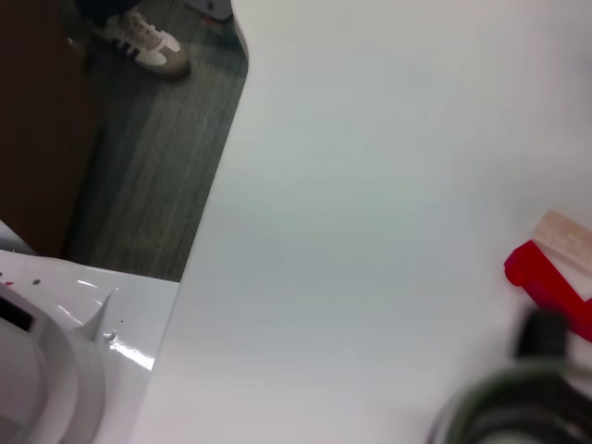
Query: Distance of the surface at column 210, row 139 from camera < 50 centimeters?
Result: No.
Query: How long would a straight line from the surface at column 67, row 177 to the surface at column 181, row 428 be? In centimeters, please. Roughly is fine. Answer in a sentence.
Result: The segment joining the surface at column 67, row 177 and the surface at column 181, row 428 has a length of 104 centimeters.
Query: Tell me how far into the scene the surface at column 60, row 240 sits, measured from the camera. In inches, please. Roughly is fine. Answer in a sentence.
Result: The distance from the camera to the surface at column 60, row 240 is 44 inches.
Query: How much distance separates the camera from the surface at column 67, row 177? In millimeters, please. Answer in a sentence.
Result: From the viewpoint of this photo, the surface at column 67, row 177 is 1156 millimeters away.
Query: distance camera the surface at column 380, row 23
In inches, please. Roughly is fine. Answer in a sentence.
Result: Measured from the camera, the surface at column 380, row 23 is 12 inches away.
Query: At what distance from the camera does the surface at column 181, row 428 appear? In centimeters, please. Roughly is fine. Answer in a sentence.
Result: The surface at column 181, row 428 sits 23 centimeters from the camera.
